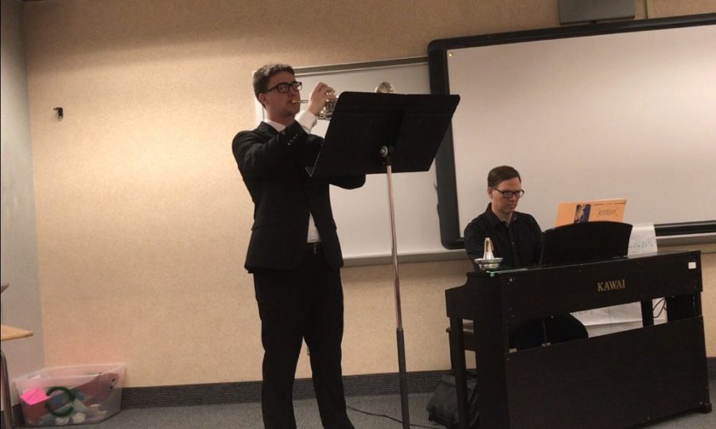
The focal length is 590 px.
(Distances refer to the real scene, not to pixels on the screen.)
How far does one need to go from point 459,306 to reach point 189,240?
6.36ft

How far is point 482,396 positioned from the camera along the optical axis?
2328mm

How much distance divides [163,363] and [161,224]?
0.86m

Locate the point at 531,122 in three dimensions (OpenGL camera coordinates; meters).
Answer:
(1.04, 0.55, -3.55)

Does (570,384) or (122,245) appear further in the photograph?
(122,245)

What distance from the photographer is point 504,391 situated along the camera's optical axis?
222 cm

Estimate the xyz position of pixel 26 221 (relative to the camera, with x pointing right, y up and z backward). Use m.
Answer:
(-1.82, -0.04, -3.26)

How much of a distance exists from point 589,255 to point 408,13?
75.9 inches

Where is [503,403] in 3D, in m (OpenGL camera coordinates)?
(0.54, -0.71, -2.23)

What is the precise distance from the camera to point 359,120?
6.01 ft

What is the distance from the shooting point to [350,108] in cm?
178

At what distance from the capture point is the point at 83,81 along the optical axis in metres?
3.77

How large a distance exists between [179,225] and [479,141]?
192 cm

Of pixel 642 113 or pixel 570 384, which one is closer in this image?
pixel 570 384

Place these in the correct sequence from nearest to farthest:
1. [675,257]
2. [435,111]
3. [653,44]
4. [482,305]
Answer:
[435,111]
[482,305]
[675,257]
[653,44]

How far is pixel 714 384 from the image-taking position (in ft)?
11.2

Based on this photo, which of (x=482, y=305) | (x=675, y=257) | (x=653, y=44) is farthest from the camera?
(x=653, y=44)

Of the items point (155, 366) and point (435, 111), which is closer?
point (435, 111)

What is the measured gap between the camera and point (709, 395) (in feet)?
9.53

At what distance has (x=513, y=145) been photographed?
3.55 m

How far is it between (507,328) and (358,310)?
1.52 metres

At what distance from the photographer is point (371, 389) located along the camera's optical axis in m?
3.59

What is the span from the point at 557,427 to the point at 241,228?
216 centimetres
